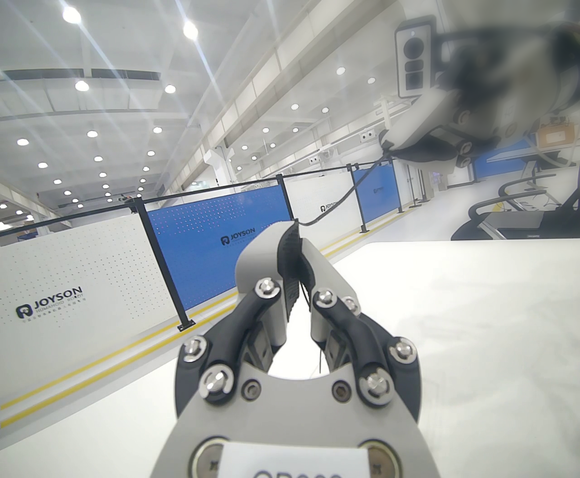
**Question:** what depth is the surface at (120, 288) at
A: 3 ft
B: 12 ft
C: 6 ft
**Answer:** C

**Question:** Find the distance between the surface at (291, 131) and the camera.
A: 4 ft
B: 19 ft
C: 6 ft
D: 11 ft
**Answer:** B

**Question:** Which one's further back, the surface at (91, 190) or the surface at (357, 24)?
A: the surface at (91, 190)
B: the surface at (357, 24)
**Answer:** A

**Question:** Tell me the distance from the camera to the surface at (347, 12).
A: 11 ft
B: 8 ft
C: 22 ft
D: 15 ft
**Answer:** A

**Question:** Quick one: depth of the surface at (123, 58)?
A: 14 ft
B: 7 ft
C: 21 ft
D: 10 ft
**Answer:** D

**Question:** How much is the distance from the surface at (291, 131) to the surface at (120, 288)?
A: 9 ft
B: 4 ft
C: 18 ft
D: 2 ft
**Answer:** C

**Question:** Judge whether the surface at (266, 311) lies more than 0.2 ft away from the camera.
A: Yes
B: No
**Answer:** A

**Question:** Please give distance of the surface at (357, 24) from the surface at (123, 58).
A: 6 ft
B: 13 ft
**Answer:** B

